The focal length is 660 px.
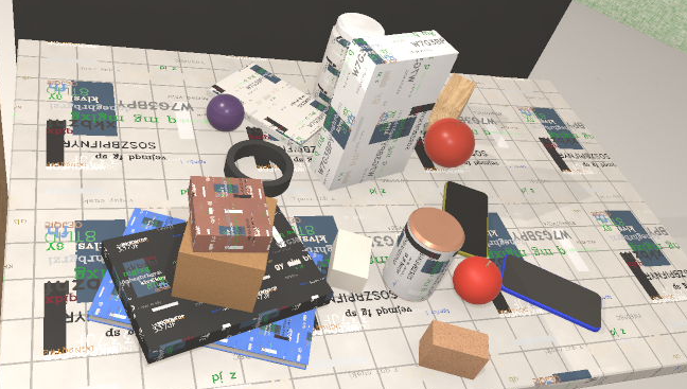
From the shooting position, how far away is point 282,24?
4.001 ft

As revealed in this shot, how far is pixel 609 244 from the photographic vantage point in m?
1.070

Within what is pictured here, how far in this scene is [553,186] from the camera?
3.752ft

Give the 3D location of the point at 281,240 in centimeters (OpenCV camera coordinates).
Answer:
(-7.8, 5.7, 82.6)

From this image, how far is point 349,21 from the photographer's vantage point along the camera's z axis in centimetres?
103.8

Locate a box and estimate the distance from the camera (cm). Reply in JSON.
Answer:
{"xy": [381, 106], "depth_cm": 89.1}

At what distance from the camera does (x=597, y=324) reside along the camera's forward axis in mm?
919

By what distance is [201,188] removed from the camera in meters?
0.704

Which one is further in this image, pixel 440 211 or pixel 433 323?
pixel 440 211

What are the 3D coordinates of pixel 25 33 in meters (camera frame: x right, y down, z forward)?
(-0.525, -0.266, 1.093)

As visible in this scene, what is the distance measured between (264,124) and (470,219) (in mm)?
347

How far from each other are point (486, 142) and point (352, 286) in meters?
0.469

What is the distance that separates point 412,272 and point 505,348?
0.528 feet

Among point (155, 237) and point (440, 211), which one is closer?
point (155, 237)

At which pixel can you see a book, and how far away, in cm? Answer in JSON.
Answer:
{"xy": [274, 105], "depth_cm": 106.0}

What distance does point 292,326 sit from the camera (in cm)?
76.9

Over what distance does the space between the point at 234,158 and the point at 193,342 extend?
0.324 metres

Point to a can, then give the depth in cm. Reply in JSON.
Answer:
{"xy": [423, 253], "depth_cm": 79.9}

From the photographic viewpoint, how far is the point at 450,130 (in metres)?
1.043
